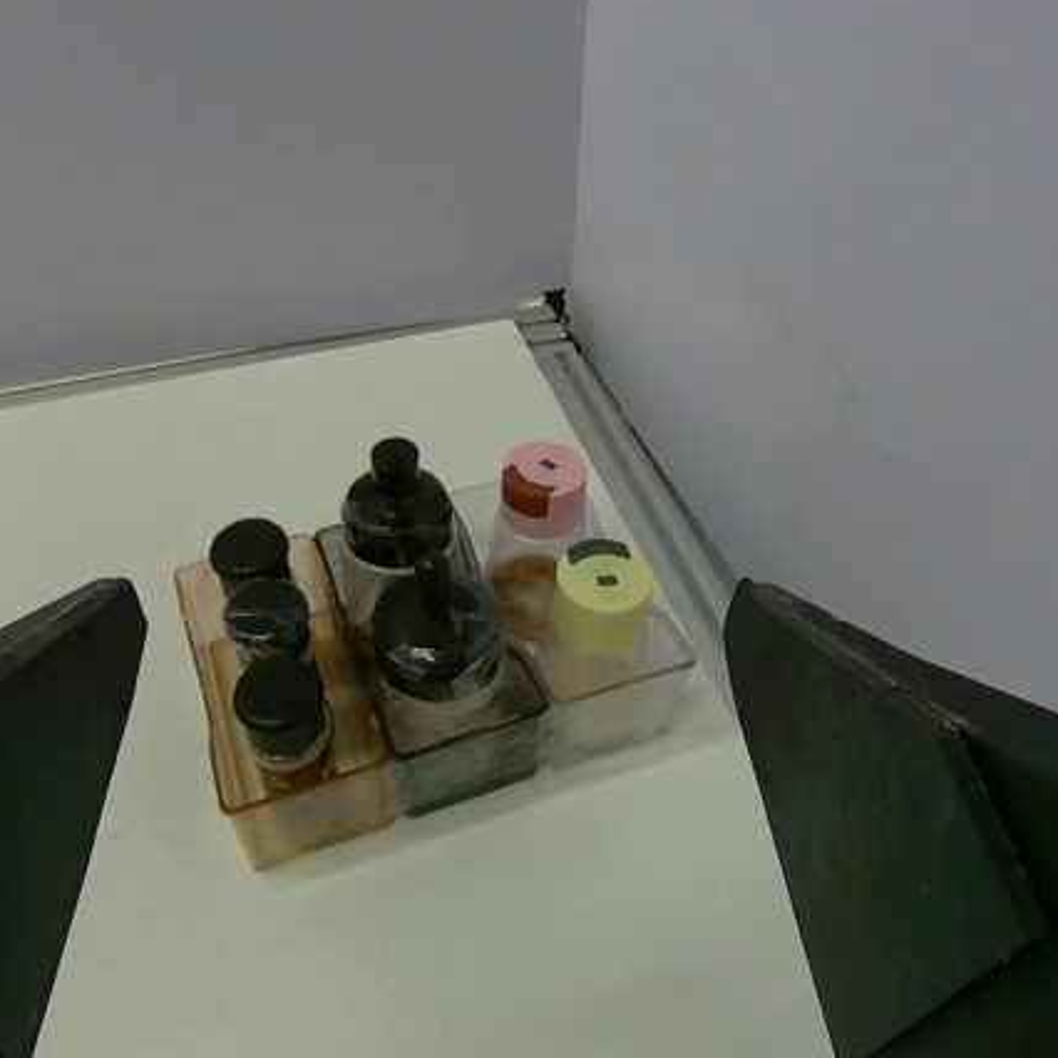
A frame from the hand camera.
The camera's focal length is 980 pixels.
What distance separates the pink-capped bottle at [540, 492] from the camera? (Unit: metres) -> The depth is 0.512 m.
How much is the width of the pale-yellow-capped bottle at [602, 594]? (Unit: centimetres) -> About 4.6 cm across.
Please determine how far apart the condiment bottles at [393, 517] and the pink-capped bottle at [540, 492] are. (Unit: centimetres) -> Estimated: 7.8 cm.
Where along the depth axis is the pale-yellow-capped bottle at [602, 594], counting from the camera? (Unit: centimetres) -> The depth is 46.0 cm.
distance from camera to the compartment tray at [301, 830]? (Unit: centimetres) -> The compartment tray at [301, 830] sits about 47.4 cm away.
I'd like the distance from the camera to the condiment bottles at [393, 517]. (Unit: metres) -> Approximately 0.500 m.
